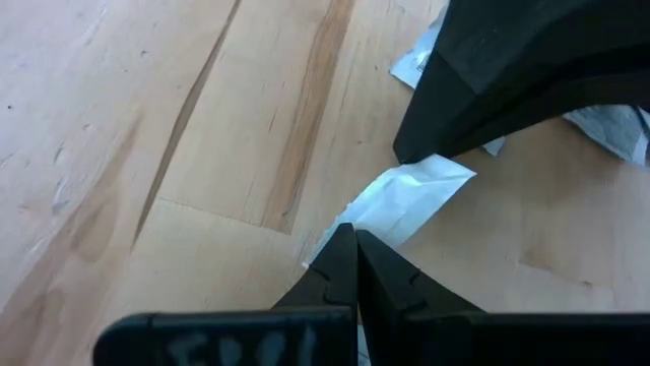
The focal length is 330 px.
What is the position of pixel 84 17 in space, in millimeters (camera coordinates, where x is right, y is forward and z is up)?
(-80, 107, 55)

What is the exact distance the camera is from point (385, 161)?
0.388 feet

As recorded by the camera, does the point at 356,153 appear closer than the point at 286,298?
No

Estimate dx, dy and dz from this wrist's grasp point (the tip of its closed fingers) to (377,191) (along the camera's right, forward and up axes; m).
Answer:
(0.006, 0.000, 0.017)

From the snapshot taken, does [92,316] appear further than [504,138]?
No

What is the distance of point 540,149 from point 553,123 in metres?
0.016

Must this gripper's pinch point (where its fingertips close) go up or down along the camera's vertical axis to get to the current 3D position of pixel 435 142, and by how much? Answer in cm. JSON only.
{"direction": "up", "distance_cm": 3.2}

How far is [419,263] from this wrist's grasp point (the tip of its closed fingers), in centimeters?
2.2

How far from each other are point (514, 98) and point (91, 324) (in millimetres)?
132

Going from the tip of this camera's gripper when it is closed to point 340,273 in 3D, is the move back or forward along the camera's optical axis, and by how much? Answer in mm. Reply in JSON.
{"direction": "back", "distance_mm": 36}

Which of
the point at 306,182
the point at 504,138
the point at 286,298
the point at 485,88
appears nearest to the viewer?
the point at 286,298

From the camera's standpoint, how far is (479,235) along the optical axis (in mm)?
119

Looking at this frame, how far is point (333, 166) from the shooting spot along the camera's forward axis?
0.113 m

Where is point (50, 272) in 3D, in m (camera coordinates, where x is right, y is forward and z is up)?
(-0.074, 0.087, -0.023)

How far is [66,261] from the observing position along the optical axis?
0.089 meters

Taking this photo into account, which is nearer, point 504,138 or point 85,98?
point 85,98

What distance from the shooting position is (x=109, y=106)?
0.334 ft

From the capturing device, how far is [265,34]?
0.397 ft

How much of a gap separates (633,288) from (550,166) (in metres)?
0.056

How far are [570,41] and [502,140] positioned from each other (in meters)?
0.060

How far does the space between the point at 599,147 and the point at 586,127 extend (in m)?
0.012

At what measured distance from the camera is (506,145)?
5.20 inches

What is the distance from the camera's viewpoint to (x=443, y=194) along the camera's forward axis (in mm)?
105

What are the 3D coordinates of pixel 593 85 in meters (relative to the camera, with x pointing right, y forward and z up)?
(0.073, 0.089, 0.027)

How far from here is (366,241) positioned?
9.5 cm

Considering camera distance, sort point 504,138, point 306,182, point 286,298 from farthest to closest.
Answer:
point 504,138
point 306,182
point 286,298

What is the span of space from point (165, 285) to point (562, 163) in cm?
15.5
